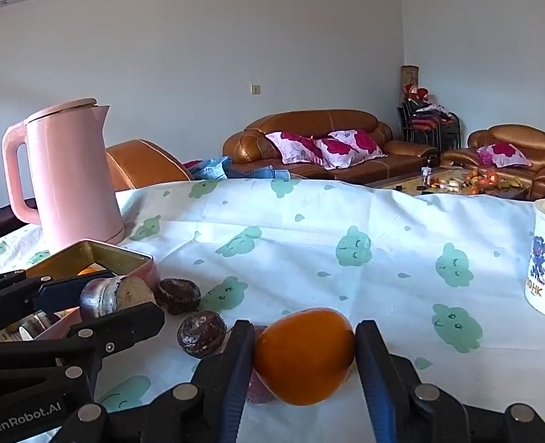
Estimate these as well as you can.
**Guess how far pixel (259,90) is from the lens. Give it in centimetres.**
297.2 centimetres

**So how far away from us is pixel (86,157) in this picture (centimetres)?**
41.5 centimetres

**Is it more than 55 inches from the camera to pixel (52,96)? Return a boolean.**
true

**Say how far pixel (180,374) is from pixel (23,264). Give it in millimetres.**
407 millimetres

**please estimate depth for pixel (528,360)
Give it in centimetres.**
17.7 centimetres

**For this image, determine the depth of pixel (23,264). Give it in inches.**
16.7 inches

